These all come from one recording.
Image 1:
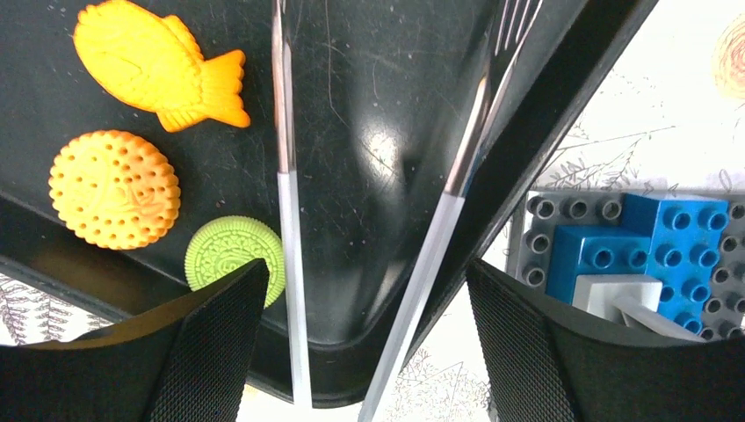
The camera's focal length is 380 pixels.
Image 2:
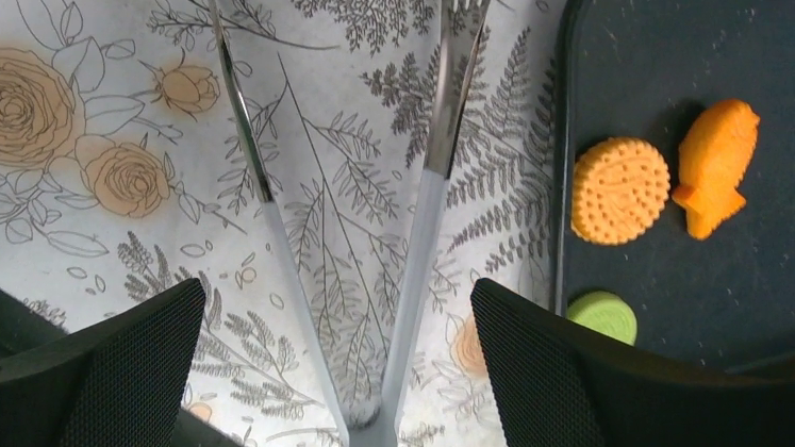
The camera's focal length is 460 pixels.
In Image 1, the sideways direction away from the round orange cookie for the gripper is right.
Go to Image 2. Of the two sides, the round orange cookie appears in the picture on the right.
